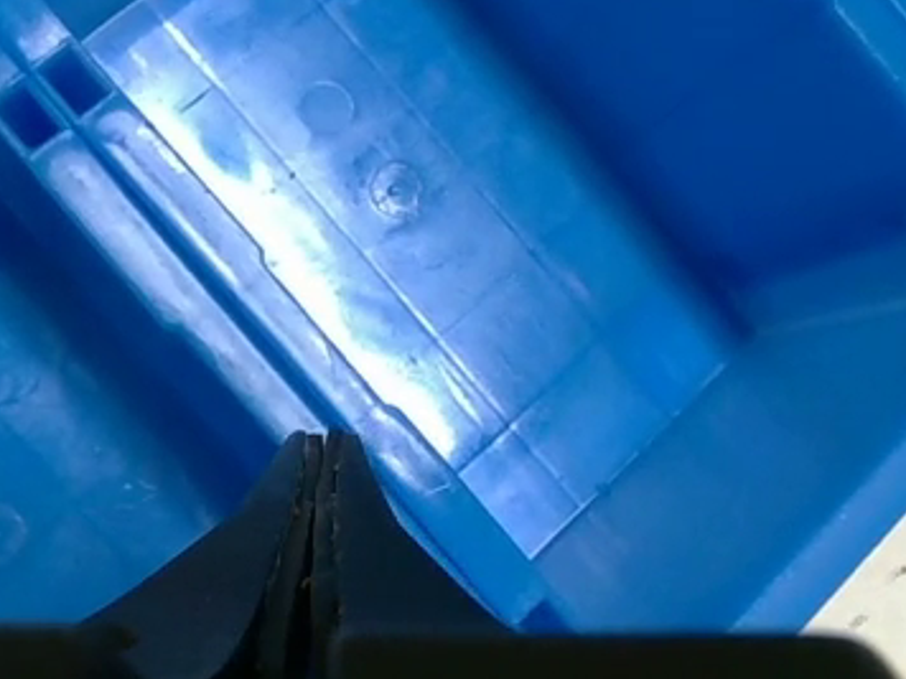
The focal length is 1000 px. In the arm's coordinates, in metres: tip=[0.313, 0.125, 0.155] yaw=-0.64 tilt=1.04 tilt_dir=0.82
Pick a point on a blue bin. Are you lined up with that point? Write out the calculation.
Blue bin: pixel (510, 102)
Where the gripper would land if lowered straight down: (252, 473)
Gap right in the image ≈ 0.079 m
Gap up in the image ≈ 0.117 m
Image right, in the arm's axes = (cos(yaw), sin(yaw)) = (cos(-0.64), sin(-0.64)) = (0.802, -0.597)
Image up, in the arm's axes = (-sin(yaw), cos(yaw)) = (0.597, 0.802)
Move = gap right × image right + gap up × image up = 0.079 × (0.802, -0.597) + 0.117 × (0.597, 0.802) = (0.133, 0.047) m
Goal = tip + move = (0.313, 0.125) + (0.133, 0.047) = (0.446, 0.172) m
Length of the move = √(0.133² + 0.047²) = 0.141 m
Lined up (within 0.02 m)? 0.141 ≥ 0.02, so no
